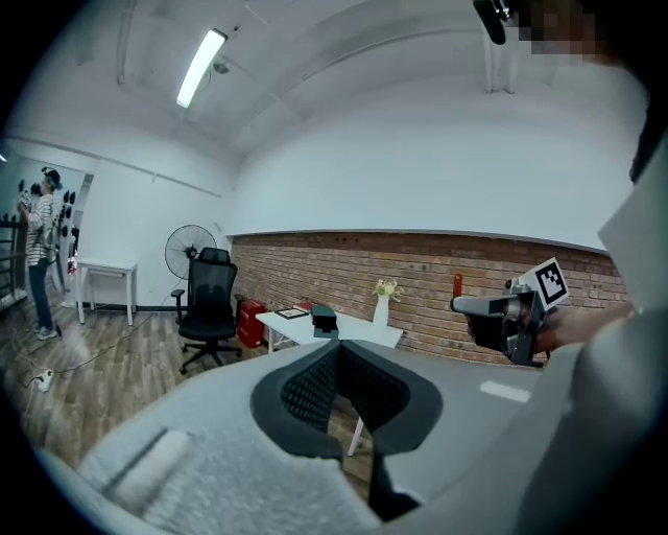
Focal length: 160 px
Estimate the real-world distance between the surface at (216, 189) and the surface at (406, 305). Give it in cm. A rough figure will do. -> 341 centimetres
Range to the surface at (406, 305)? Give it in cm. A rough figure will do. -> 102 centimetres
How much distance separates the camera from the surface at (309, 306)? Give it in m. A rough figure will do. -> 1.25 metres
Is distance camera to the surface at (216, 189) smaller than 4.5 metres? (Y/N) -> Y
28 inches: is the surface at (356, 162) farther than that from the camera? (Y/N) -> Y
